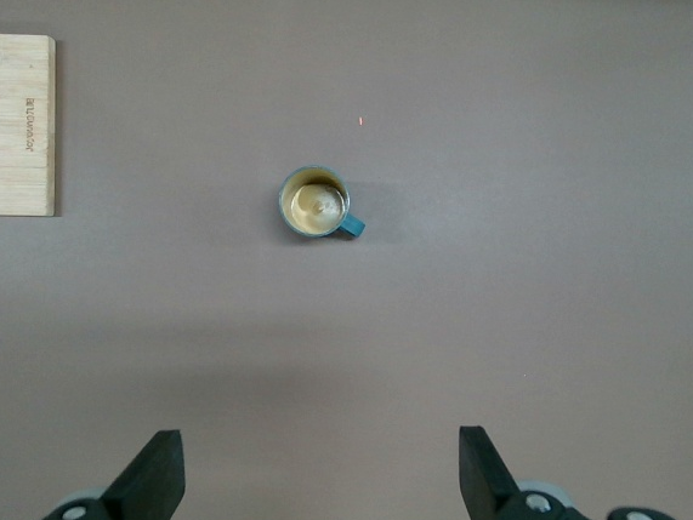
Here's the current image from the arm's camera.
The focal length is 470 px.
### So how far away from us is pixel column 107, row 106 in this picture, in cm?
about 64.2 cm

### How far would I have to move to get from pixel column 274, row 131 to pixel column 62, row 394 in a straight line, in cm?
about 46.5 cm

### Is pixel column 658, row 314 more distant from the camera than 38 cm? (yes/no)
yes

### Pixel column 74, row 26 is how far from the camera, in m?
about 0.643 m

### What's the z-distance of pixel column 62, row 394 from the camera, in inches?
about 25.3 in

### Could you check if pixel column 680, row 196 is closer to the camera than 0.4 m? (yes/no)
no

